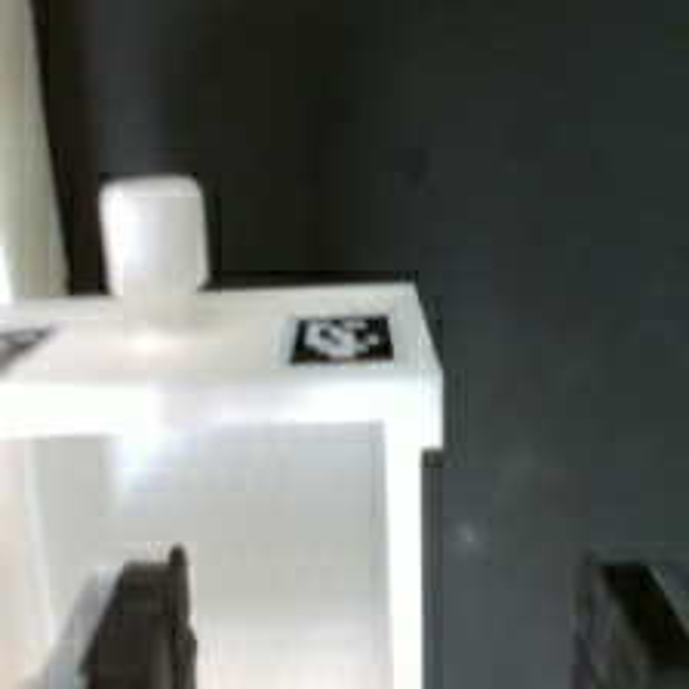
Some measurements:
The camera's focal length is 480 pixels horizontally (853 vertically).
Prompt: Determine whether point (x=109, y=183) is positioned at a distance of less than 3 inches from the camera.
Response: no

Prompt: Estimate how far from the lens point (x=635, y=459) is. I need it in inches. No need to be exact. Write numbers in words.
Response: seven inches

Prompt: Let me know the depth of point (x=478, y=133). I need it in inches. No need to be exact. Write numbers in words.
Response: seven inches

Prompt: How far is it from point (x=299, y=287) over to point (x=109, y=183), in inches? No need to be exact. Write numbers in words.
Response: three inches

